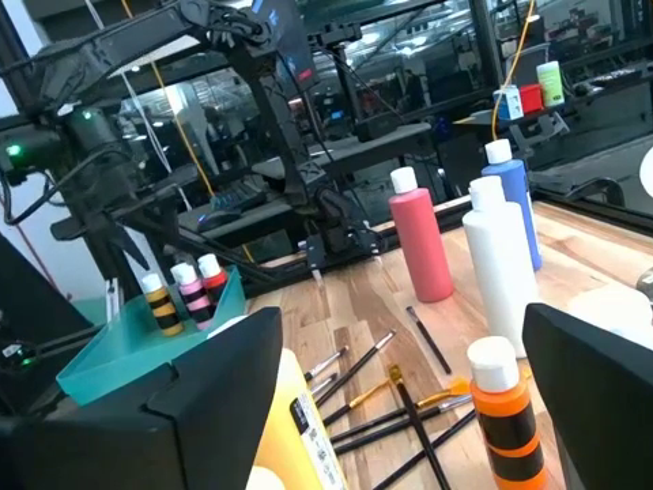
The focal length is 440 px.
real length of the pink bottle near (x=412, y=213) (mm)? Roughly is fine.
Answer:
Judging from the image, the pink bottle near (x=412, y=213) is about 169 mm long.
I need to know which is nearer the camera, the orange-and-black striped bottle near (x=501, y=389) or the dark blue bottle near (x=506, y=165).
Answer:
Of the orange-and-black striped bottle near (x=501, y=389) and the dark blue bottle near (x=506, y=165), the camera is closer to the orange-and-black striped bottle.
Determine the physical width of the pink bottle near (x=412, y=213). I need it in mm. Roughly is fine.
Answer:
The breadth of the pink bottle near (x=412, y=213) is about 46 mm.
